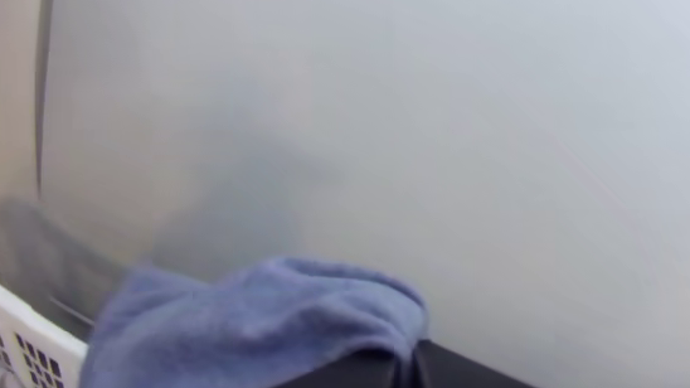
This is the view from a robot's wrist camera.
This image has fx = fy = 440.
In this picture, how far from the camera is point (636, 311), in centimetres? 53.0 centimetres
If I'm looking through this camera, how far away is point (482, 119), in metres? 0.453 metres
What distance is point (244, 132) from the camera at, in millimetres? 524 millimetres
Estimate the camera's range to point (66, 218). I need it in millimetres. 667 millimetres
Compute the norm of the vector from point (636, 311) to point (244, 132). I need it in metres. 0.614 metres
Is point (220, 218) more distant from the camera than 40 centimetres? Yes
